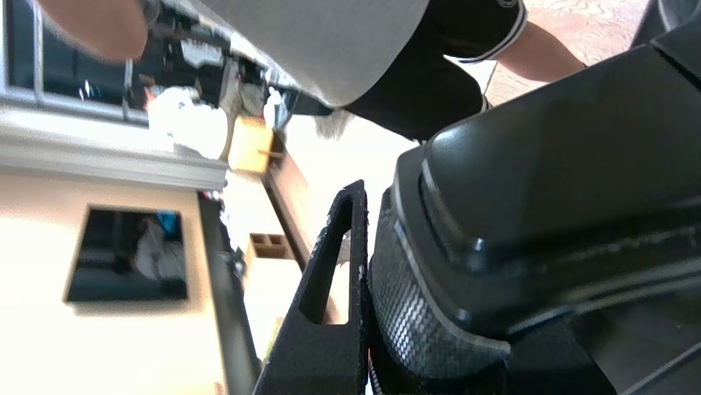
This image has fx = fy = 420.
How far is the spot at (x=278, y=270) located from the spot at (x=154, y=365), in cm?
Answer:
Approximately 101 centimetres.
What is the distance between the spot at (x=254, y=298) and the spot at (x=499, y=91), measured point to point, in cm?
Answer:
Approximately 215 centimetres.
How much farther than the spot at (x=154, y=365) is the spot at (x=341, y=152) from the camera, in cm?
Answer:
Approximately 73 centimetres.
